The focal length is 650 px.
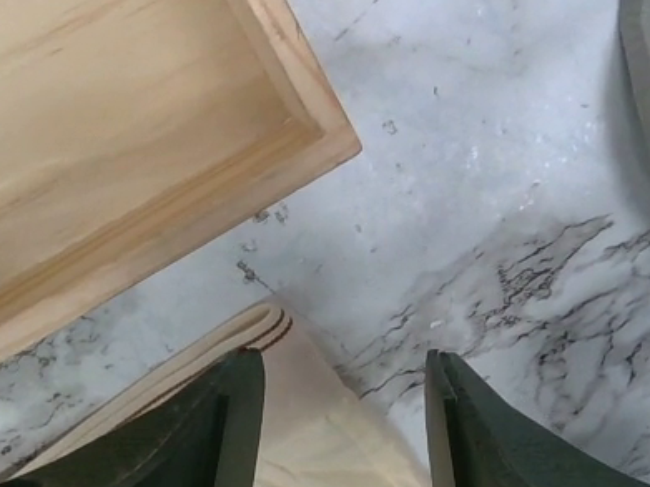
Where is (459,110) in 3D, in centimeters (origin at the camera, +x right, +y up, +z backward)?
(3.7, 3.6, -18.0)

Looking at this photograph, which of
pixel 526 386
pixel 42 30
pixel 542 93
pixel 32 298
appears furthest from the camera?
pixel 526 386

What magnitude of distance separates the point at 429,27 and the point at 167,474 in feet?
0.437

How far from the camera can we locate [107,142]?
16.5cm

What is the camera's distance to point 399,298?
19.2 cm

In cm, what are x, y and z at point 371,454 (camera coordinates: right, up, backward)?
(1.5, -6.8, -20.5)

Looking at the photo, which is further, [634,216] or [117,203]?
[634,216]

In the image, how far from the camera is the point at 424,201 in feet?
0.607

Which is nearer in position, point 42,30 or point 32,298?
point 32,298

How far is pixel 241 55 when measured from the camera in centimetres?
16.4

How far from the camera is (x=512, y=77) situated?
0.179 metres

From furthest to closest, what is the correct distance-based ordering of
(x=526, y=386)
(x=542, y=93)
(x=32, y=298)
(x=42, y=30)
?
(x=526, y=386)
(x=542, y=93)
(x=42, y=30)
(x=32, y=298)

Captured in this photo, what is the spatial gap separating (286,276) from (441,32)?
78 millimetres

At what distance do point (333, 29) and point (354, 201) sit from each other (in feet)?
0.148

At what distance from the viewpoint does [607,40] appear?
0.592 feet

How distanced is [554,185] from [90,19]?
0.131 metres

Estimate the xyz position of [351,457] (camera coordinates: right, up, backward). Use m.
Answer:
(0.009, -0.068, -0.204)

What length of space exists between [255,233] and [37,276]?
5.5 cm

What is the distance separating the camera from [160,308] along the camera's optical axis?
0.596ft

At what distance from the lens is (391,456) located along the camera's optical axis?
0.676 ft

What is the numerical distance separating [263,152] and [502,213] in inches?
3.13

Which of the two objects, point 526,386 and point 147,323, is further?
point 526,386

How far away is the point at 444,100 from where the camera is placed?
0.178m
